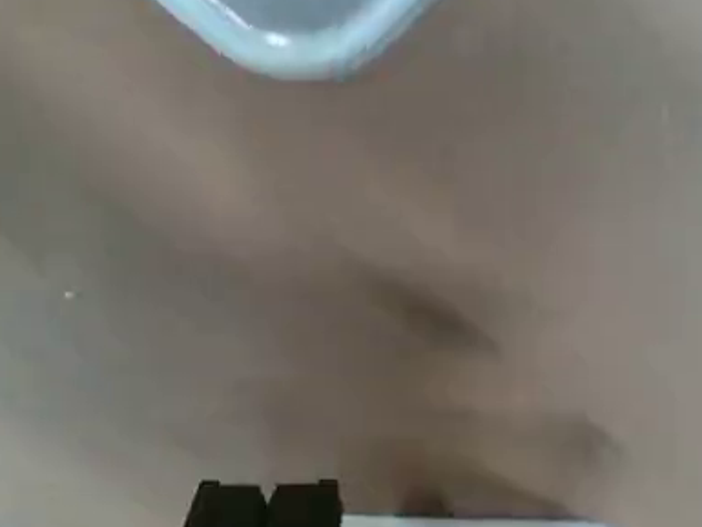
**what is distance of the point at x=489, y=414 to the camera
Reply in plain English.**
Around 219 mm.

**What depth would a depth sensor at the camera report for the point at x=345, y=385? Reply in plain English.**
That's 219 mm.

**Measure the point at x=489, y=414 to the point at x=609, y=230, straight line. Reply in plain English.**
Around 70 mm, point to point.

